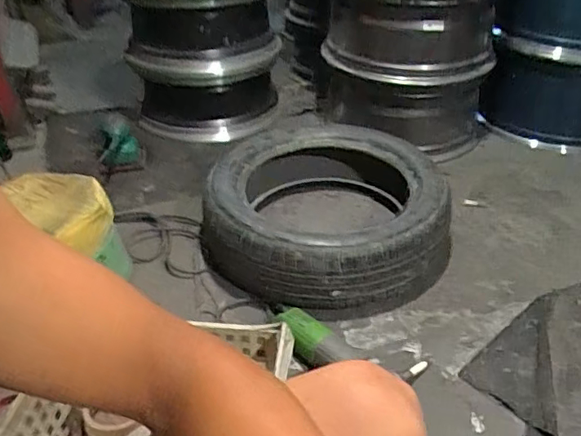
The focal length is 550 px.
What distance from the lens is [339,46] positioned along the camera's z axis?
1.435 metres

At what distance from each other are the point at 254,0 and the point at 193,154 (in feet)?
1.528

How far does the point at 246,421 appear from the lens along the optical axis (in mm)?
303

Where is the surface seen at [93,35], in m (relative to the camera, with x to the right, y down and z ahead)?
(-0.820, -0.762, 2.361)

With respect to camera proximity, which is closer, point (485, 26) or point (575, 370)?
point (575, 370)

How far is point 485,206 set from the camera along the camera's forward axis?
1292 mm

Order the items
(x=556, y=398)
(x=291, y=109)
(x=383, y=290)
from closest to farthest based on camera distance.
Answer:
1. (x=556, y=398)
2. (x=383, y=290)
3. (x=291, y=109)

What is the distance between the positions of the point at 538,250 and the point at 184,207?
31.48 inches

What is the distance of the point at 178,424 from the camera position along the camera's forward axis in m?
0.313

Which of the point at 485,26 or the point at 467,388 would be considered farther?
the point at 485,26

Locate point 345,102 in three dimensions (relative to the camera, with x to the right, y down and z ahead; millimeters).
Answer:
(163, -340, 1616)

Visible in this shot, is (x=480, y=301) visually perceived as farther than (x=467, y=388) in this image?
Yes

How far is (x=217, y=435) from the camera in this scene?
30.2cm

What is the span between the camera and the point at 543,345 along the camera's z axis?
36.06 inches

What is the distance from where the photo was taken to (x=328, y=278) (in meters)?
0.952

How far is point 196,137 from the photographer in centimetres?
163.7

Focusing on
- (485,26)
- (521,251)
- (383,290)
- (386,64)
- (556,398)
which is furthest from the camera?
(485,26)

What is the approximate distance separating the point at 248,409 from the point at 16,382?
11.7 centimetres

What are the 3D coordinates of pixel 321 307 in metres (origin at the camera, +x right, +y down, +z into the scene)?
(0.055, 0.159, 0.982)

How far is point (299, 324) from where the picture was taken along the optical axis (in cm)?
90.9

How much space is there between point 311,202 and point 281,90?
0.669 metres

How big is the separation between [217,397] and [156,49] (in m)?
1.418

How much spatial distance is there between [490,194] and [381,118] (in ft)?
1.206
